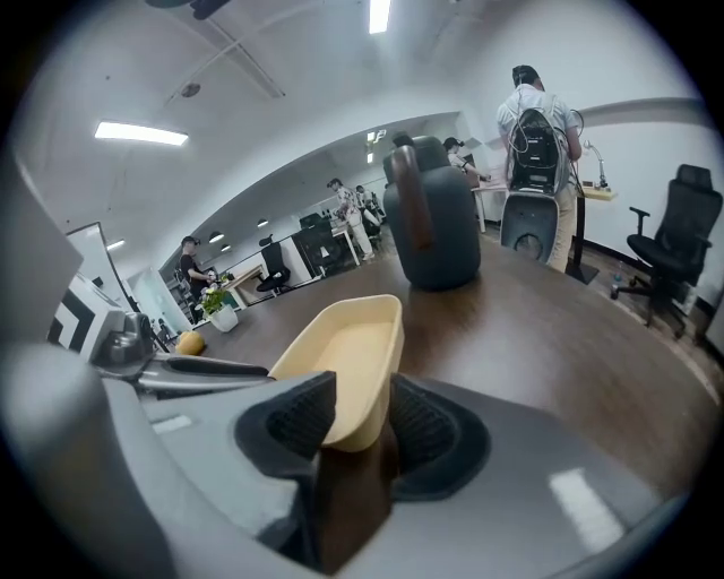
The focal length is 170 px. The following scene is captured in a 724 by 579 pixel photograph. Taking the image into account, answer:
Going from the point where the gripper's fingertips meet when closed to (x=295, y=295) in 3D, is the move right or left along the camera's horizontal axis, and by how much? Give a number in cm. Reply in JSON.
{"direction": "left", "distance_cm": 20.5}

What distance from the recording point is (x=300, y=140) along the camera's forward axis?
1993 mm

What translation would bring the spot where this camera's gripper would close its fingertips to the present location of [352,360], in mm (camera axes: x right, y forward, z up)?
(-6, 49, -13)

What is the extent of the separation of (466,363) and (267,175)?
3.297 metres

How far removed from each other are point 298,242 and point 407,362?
296.5 cm

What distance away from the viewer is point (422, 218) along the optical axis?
0.153 metres

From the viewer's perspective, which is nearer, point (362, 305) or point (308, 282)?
point (362, 305)

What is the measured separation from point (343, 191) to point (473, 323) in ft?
9.938

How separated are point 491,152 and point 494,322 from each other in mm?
3268

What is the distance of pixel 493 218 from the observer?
2474 mm

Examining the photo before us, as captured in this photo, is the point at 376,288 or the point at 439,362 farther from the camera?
the point at 376,288

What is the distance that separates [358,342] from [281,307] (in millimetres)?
365

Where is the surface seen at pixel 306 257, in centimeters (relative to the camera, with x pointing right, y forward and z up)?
(-105.2, 287.5, 58.8)

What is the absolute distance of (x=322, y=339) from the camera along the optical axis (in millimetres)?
178

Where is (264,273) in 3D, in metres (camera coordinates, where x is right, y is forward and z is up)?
(-1.863, 2.847, 0.323)

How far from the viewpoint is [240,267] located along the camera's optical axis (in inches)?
111.64

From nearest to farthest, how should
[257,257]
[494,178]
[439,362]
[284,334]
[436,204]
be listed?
[439,362] → [436,204] → [284,334] → [494,178] → [257,257]

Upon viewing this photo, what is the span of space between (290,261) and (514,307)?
3.101m

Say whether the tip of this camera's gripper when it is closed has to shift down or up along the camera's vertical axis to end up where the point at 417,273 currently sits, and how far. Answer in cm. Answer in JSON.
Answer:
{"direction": "up", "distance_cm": 8.0}

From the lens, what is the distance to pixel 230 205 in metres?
2.516

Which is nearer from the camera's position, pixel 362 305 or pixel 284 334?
pixel 362 305

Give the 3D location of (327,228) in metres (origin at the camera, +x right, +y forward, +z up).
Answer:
(-0.556, 2.357, 0.895)

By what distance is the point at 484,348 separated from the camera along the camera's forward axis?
0.467 ft

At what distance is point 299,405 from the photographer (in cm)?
6.7

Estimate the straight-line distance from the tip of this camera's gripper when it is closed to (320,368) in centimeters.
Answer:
6.8

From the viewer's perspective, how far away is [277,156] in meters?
2.081

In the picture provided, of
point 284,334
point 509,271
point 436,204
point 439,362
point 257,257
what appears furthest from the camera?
point 257,257
